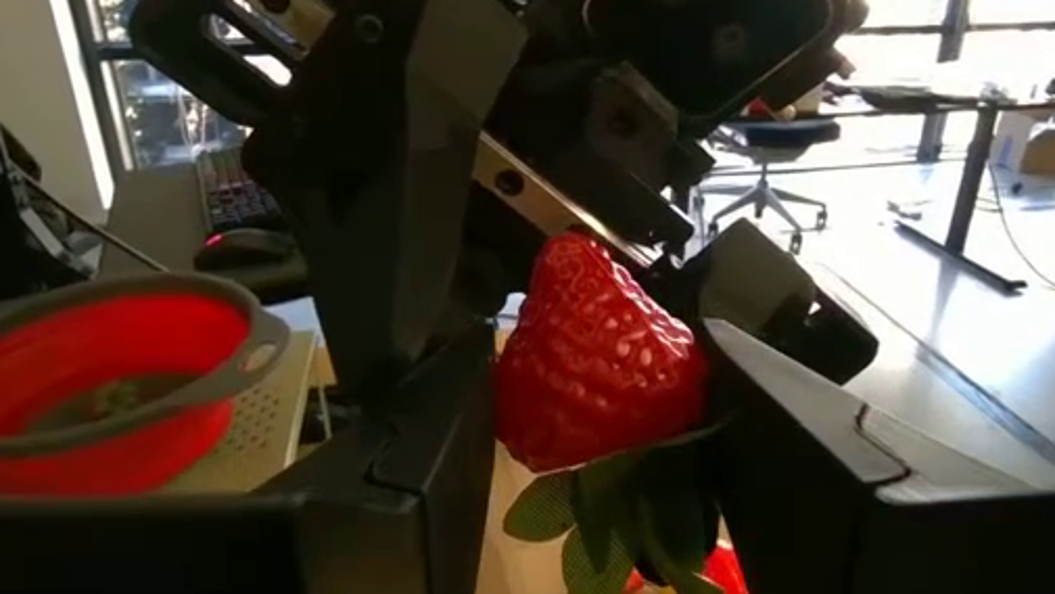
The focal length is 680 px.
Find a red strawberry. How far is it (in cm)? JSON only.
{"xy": [602, 367], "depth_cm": 8.8}
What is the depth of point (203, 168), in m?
1.201
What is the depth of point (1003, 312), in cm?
260.4
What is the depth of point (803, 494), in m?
0.069
